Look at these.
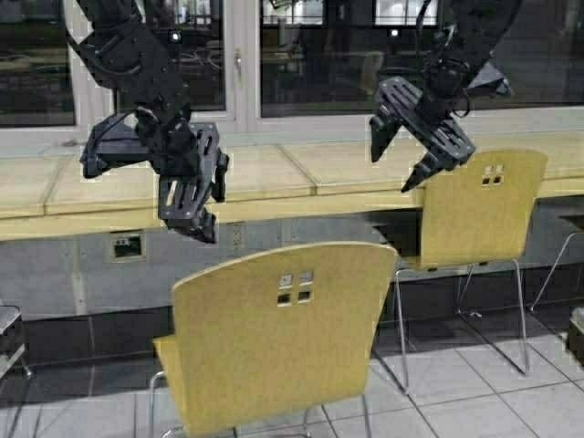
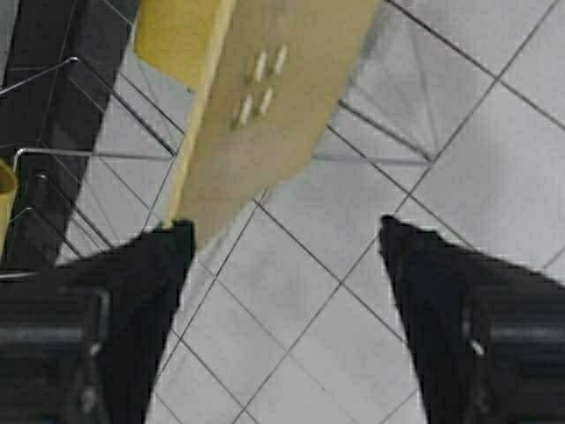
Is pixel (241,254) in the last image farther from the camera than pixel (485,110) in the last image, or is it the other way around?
Pixel (241,254) in the last image, it's more distant.
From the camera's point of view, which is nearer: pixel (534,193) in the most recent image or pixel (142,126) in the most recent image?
The nearer one is pixel (534,193) in the most recent image.
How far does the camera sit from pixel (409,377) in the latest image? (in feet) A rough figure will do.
4ft from the camera.
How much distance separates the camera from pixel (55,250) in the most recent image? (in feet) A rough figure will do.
That's 6ft.
